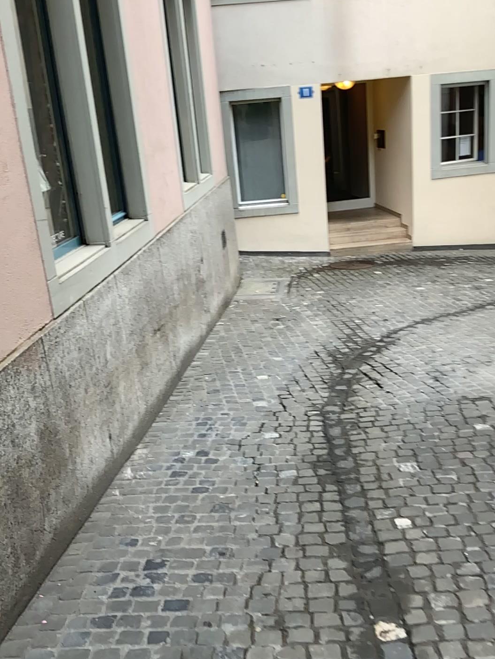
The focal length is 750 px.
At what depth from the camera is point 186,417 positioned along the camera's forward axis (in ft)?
16.3

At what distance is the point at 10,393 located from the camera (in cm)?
292

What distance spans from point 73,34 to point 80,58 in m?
0.13

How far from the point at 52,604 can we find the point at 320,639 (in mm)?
1053

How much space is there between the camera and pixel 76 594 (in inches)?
116

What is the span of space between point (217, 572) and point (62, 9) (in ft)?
9.84

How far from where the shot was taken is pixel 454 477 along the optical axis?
3.73 meters

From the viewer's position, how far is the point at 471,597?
8.78 ft

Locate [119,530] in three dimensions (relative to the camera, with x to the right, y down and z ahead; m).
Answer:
(-0.59, 0.93, 3.46)

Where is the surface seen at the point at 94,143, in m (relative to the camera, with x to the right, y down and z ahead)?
(-0.88, -1.07, 4.40)

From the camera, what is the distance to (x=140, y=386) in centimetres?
481

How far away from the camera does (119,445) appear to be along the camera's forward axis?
14.0ft

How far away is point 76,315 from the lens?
12.5ft

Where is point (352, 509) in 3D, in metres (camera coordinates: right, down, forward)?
(0.49, 0.85, 3.51)

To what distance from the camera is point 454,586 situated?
2.76 meters
